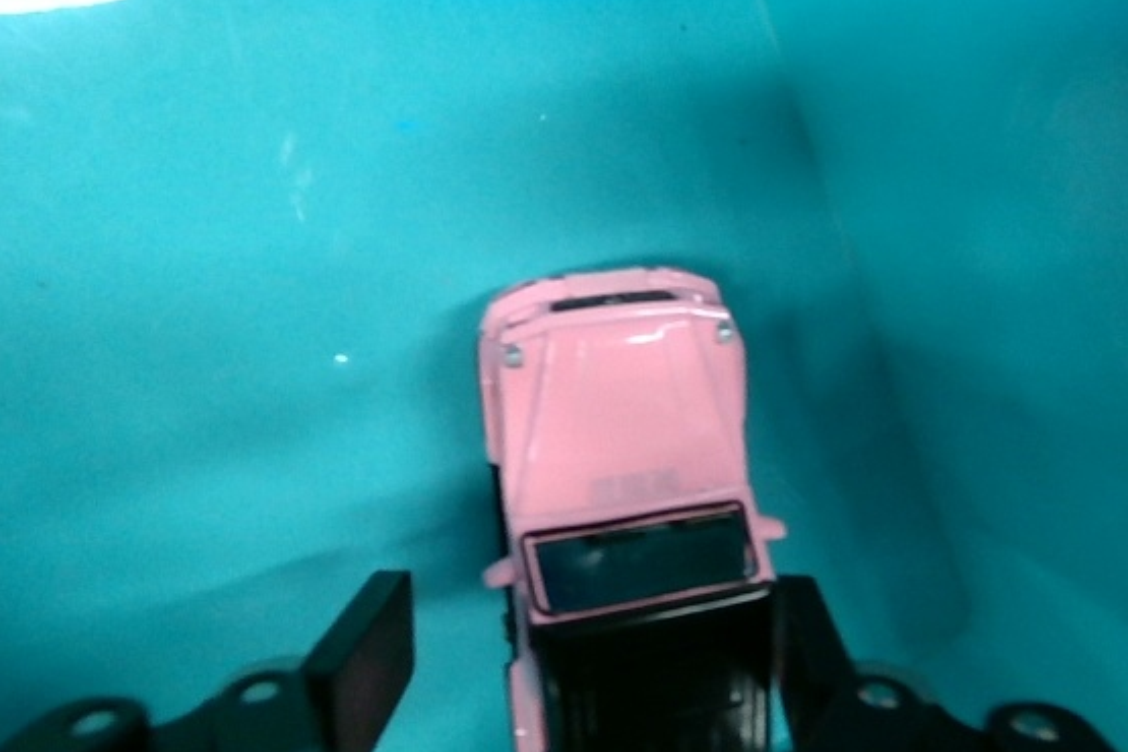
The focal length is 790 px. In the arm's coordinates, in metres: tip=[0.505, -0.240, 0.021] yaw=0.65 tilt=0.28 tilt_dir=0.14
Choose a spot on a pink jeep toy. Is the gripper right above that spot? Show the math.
Pink jeep toy: pixel (635, 572)
Going straight down, the gripper lands at: (599, 606)
Gap right in the picture: about 0.003 m
Gap up in the picture: about 0.019 m
Picture right, in the arm's axes = (cos(yaw), sin(yaw)) = (cos(0.65), sin(0.65)) = (0.796, 0.605)
Picture up, in the arm's axes = (-sin(yaw), cos(yaw)) = (-0.605, 0.796)
Move = gap right * picture right + gap up * picture up = 0.003 * (0.796, 0.605) + 0.019 * (-0.605, 0.796) = (-0.009, 0.017) m
New position = tip + move = (0.505, -0.240) + (-0.009, 0.017) = (0.496, -0.223) m
Distance to move = sqrt((-0.009)^2 + 0.017^2) = 0.019 m
Lined up (within 0.02 m)? 0.019 < 0.02, so yes
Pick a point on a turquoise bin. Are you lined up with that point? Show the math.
Turquoise bin: pixel (942, 88)
Going straight down, the gripper lands at: (599, 606)
Gap right in the picture: about 0.057 m
Gap up in the picture: about 0.103 m
Picture right, in the arm's axes = (cos(yaw), sin(yaw)) = (cos(0.65), sin(0.65)) = (0.796, 0.605)
Picture up, in the arm's axes = (-sin(yaw), cos(yaw)) = (-0.605, 0.796)
Move = gap right * picture right + gap up * picture up = 0.057 * (0.796, 0.605) + 0.103 * (-0.605, 0.796) = (-0.017, 0.116) m
New position = tip + move = (0.505, -0.240) + (-0.017, 0.116) = (0.488, -0.124) m
Distance to move = sqrt((-0.017)^2 + 0.116^2) = 0.117 m
Lined up (within 0.02 m)? 0.117 >= 0.02, so no
